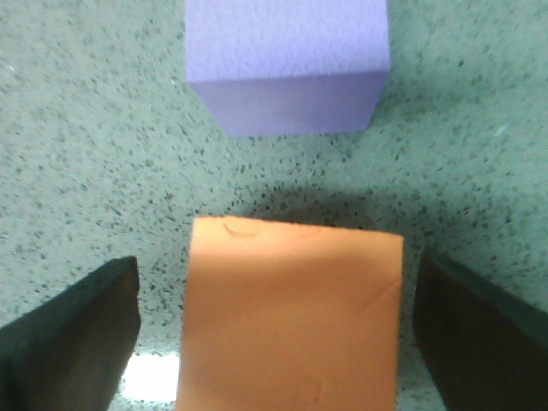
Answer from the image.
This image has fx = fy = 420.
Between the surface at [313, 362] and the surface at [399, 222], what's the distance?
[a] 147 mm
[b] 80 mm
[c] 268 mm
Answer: [b]
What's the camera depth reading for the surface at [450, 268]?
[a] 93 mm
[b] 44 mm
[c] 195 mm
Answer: [a]
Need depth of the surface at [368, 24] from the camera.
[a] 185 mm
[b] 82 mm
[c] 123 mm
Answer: [c]
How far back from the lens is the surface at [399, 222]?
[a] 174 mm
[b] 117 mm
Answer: [a]
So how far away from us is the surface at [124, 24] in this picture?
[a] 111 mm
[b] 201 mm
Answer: [b]
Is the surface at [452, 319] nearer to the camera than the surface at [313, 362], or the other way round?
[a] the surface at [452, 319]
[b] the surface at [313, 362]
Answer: [a]
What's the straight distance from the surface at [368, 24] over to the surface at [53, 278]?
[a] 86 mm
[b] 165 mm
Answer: [b]
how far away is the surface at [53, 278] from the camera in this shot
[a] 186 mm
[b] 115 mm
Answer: [a]
